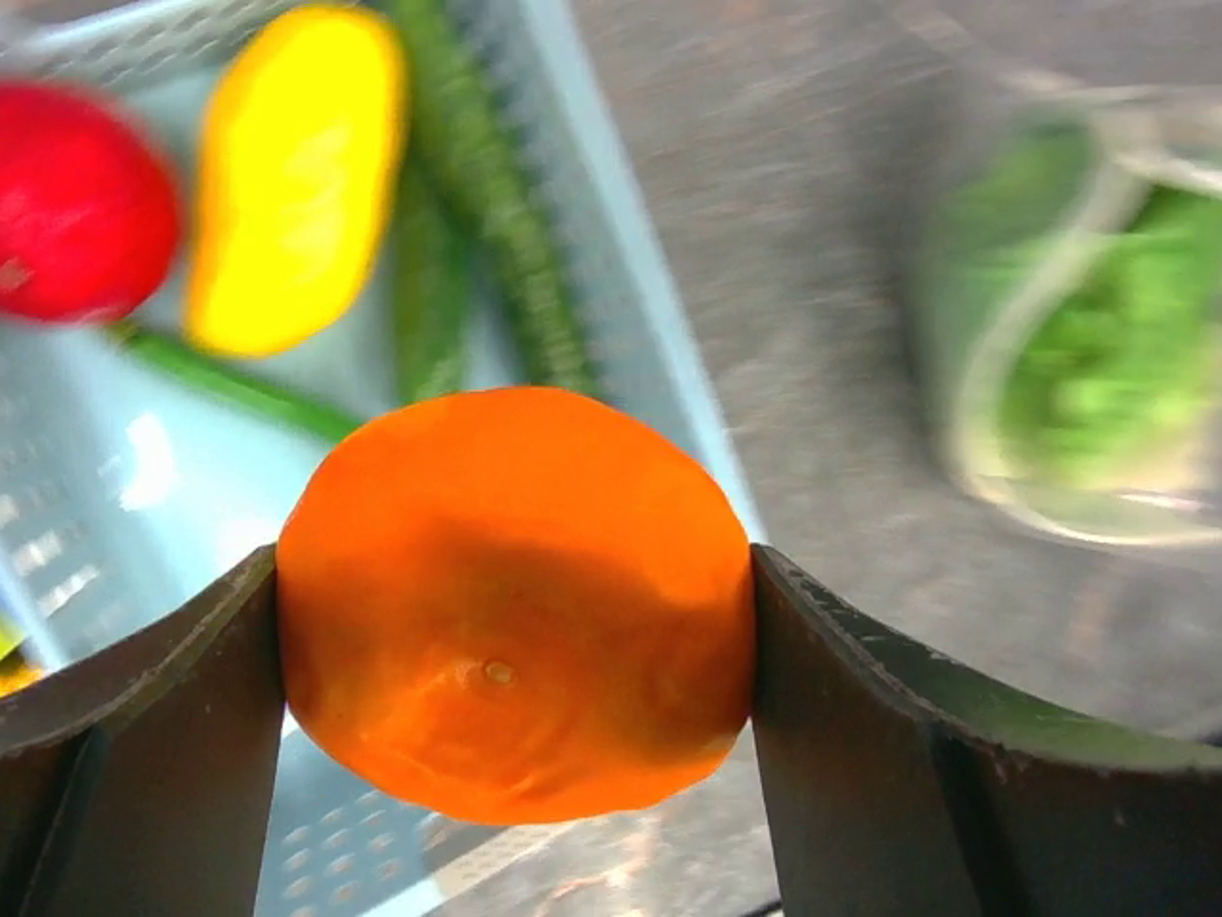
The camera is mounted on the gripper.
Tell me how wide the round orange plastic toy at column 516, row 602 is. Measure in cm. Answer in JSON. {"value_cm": 7.1}
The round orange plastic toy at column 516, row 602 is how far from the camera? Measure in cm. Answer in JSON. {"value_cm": 11.4}
